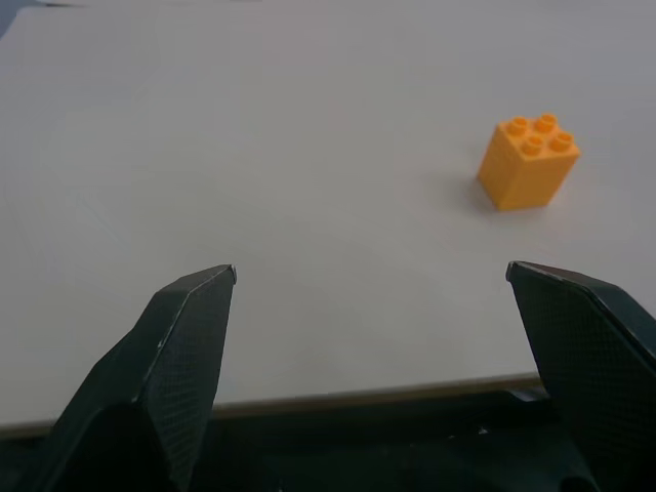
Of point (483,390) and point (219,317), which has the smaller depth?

point (219,317)

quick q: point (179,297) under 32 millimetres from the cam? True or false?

false

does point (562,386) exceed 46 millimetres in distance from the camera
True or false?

true

